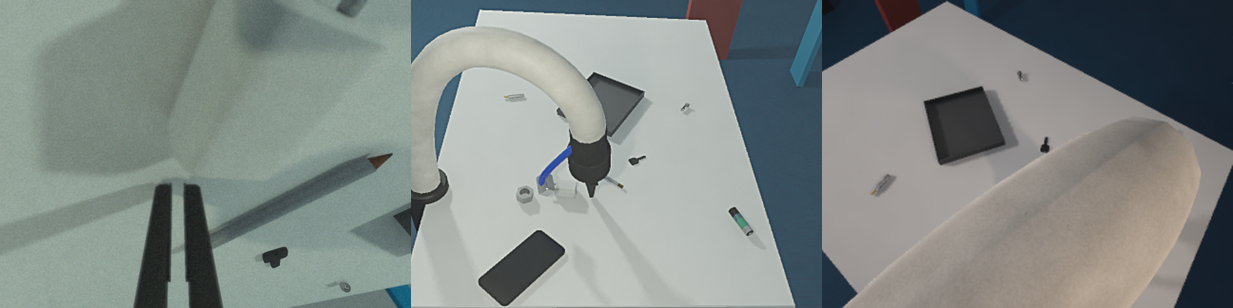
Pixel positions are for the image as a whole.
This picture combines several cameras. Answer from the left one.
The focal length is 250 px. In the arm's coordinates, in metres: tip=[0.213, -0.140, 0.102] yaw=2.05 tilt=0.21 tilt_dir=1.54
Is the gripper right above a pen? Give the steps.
Pen: at (300, 199)
Where the gripper would land: (175, 181)
Error right in the picture ≈ 0.063 m
Error up in the picture ≈ -0.024 m
Picture right, in the arm's axes = (cos(yaw), sin(yaw)) = (cos(2.05), sin(2.05)) = (-0.461, 0.887)
Picture up, in the arm's axes = (-sin(yaw), cos(yaw)) = (-0.887, -0.461)
Move = error right × picture right + error up × picture up = 0.063 × (-0.461, 0.887) + (-0.024) × (-0.887, -0.461) = (-0.008, 0.067) m
Goal = tip + move = (0.213, -0.140) + (-0.008, 0.067) = (0.205, -0.073) m
Length of the move = √((-0.008)² + 0.067²) = 0.067 m
Lined up (within 0.02 m)? 0.067 ≥ 0.02, so no
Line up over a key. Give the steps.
Key: at (275, 256)
Where the gripper would land: (175, 181)
Error right in the picture ≈ 0.078 m
Error up in the picture ≈ -0.115 m
Picture right, in the arm's axes = (cos(yaw), sin(yaw)) = (cos(2.05), sin(2.05)) = (-0.461, 0.887)
Picture up, in the arm's axes = (-sin(yaw), cos(yaw)) = (-0.887, -0.461)
Move = error right × picture right + error up × picture up = 0.078 × (-0.461, 0.887) + (-0.115) × (-0.887, -0.461) = (0.066, 0.122) m
Goal = tip + move = (0.213, -0.140) + (0.066, 0.122) = (0.279, -0.018) m
Length of the move = √(0.066² + 0.122²) = 0.139 m
Lined up already (within 0.02 m)? 0.139 ≥ 0.02, so no
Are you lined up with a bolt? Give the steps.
Bolt: at (345, 287)
Where the gripper would land: (175, 181)
Error right in the picture ≈ 0.225 m
Error up in the picture ≈ -0.284 m
Picture right, in the arm's axes = (cos(yaw), sin(yaw)) = (cos(2.05), sin(2.05)) = (-0.461, 0.887)
Picture up, in the arm's axes = (-sin(yaw), cos(yaw)) = (-0.887, -0.461)
Move = error right × picture right + error up × picture up = 0.225 × (-0.461, 0.887) + (-0.284) × (-0.887, -0.461) = (0.148, 0.330) m
Goal = tip + move = (0.213, -0.140) + (0.148, 0.330) = (0.361, 0.190) m
Length of the move = √(0.148² + 0.330²) = 0.362 m
Lined up (within 0.02 m)? 0.362 ≥ 0.02, so no
